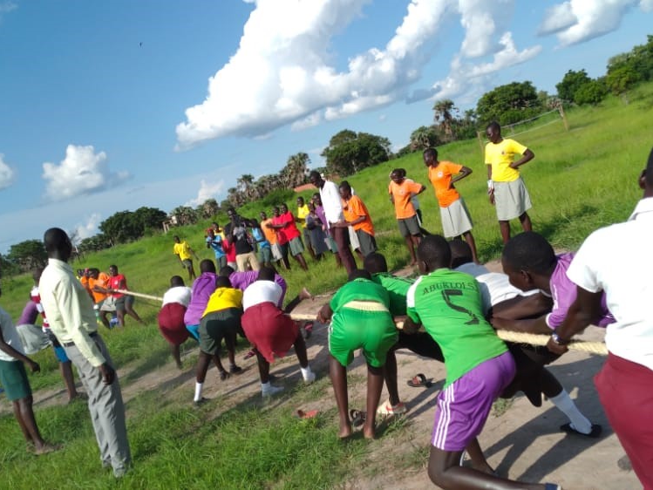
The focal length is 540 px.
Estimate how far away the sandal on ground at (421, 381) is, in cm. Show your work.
Edges: (407, 381), (432, 382)
Real span across the line of sight ~ 22.3 cm
Span in pixels = sqrt((432 - 407)**2 + (382 - 381)**2) = 25 px
Distance from the camera = focal length * real span / span in pixels = 540 * 22.3 / 25 = 481.7 cm
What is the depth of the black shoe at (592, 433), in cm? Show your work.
Edges: (560, 429), (603, 431)
Real span across the line of sight ~ 25.3 cm
Span in pixels = sqrt((603 - 560)**2 + (431 - 429)**2) = 43 px
Distance from the camera = focal length * real span / span in pixels = 540 * 25.3 / 43 = 317.7 cm
